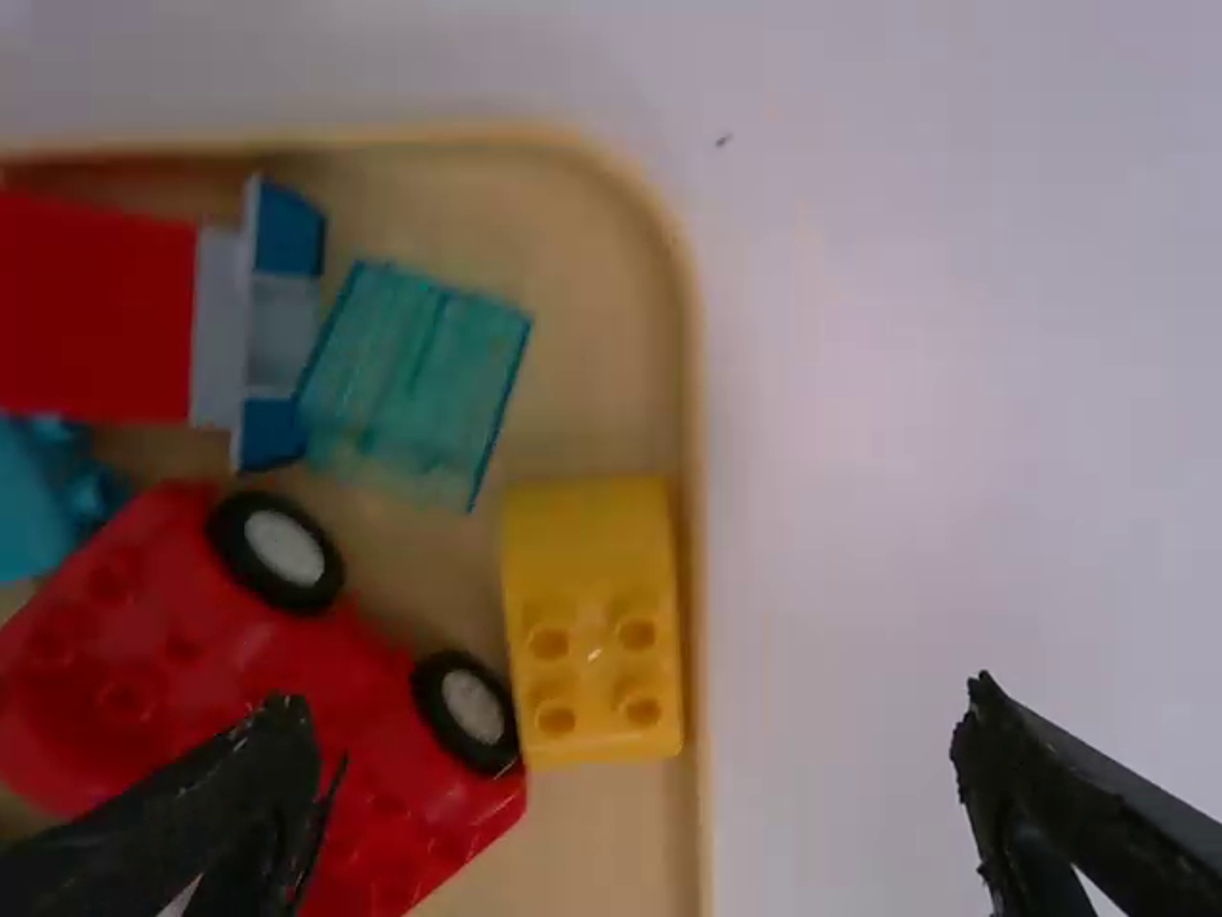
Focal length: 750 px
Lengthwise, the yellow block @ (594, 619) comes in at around 57 mm.
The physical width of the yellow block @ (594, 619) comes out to 32 mm.
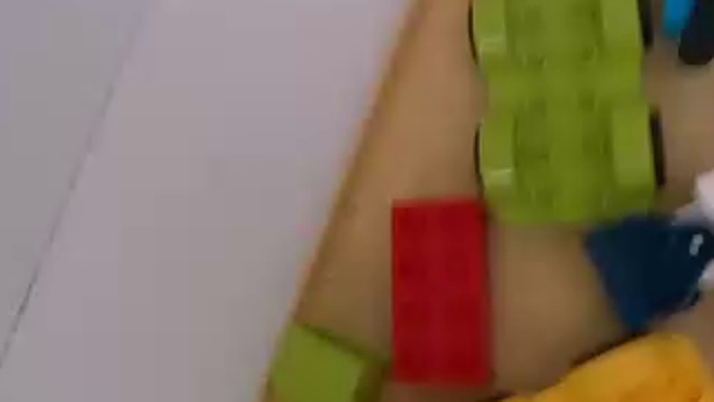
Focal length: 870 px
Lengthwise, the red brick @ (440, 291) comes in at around 55 mm.
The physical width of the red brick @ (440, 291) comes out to 29 mm.
